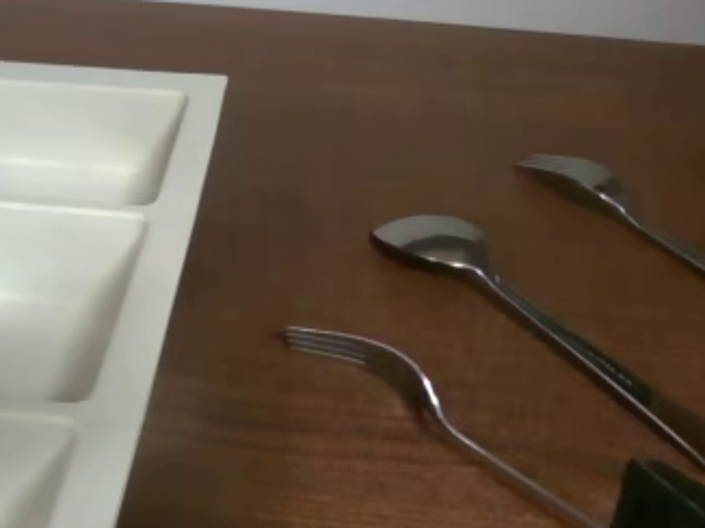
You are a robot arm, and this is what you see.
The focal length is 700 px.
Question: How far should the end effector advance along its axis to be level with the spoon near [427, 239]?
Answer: About 25.4 centimetres.

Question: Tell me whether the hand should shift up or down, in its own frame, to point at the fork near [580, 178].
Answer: Down.

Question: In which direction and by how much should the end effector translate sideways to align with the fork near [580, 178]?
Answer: Right by 17.2 centimetres.

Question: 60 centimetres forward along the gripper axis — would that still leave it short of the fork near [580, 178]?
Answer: No.

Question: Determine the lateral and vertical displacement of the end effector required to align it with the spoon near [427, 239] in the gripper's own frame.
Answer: Right by 7.6 centimetres and down by 8.0 centimetres.

